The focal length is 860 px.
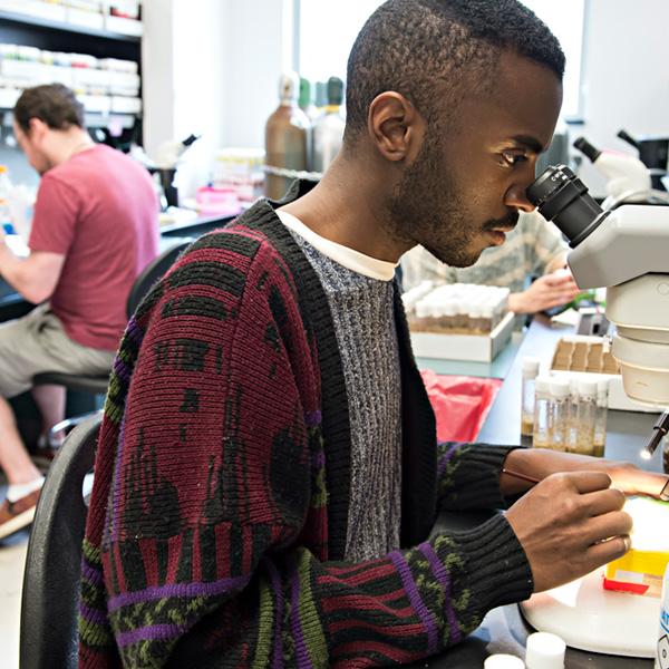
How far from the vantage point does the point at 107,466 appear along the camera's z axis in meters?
0.82

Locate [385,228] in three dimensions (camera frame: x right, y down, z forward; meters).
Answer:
(0.05, -0.11, 0.93)

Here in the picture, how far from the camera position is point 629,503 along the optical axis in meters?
0.98

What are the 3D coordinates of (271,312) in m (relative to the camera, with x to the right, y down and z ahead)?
(-0.06, -0.02, 0.78)

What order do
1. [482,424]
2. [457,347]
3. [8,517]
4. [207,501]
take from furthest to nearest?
[8,517] > [457,347] > [482,424] > [207,501]

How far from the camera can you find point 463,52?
2.73ft

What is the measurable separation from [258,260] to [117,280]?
2133 mm

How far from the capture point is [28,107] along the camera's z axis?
2.91 m

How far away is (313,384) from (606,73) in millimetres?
4545

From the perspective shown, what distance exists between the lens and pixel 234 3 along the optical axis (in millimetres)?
5320

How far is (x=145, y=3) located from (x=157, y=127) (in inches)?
25.8

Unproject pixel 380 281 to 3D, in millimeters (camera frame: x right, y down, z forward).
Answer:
(52, -60, 976)

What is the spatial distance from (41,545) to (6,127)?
137 inches

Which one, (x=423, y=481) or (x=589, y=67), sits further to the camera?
(x=589, y=67)

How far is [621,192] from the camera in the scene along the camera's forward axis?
2135 mm

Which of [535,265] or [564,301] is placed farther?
[535,265]

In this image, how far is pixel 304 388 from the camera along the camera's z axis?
2.69 ft

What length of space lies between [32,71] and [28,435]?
158 cm

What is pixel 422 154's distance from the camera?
868mm

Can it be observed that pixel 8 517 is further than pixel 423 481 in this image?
Yes

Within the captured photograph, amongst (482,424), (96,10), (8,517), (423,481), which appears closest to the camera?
(423,481)

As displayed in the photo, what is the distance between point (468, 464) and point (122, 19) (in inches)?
158

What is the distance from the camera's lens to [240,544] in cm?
71
